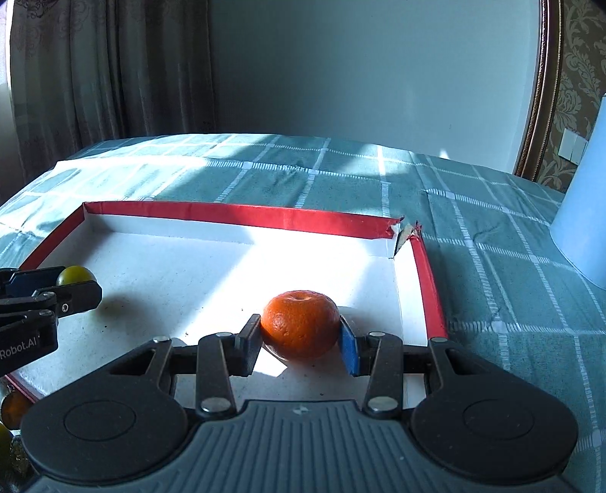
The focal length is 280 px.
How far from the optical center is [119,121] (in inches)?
30.13

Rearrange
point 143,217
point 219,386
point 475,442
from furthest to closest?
point 143,217 → point 219,386 → point 475,442

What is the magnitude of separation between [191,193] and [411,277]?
258 millimetres

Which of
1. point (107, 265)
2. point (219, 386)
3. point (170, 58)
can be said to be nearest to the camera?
point (219, 386)

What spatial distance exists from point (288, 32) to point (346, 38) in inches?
8.63

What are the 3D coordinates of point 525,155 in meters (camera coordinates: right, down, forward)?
(0.647, -0.268, 0.612)

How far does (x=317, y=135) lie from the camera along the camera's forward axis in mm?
1014

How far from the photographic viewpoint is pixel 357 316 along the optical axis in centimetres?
18.2

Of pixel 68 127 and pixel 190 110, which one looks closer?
pixel 68 127

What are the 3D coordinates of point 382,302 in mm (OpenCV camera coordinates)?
(55, 39, 192)

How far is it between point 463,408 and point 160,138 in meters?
0.624

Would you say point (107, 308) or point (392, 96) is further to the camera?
point (392, 96)

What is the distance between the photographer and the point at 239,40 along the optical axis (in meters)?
0.906

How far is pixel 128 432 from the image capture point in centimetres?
4.0

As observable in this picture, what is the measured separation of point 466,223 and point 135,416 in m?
0.328

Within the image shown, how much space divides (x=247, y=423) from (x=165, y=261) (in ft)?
0.642

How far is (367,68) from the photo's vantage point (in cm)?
79.8

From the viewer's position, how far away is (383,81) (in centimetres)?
80.1

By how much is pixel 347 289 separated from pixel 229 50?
1.172 metres

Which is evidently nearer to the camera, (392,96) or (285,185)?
(285,185)

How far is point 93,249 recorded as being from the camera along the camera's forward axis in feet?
0.736

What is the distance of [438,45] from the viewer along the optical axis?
0.647 m

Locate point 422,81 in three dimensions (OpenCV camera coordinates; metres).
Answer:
(0.381, -0.526, 0.743)
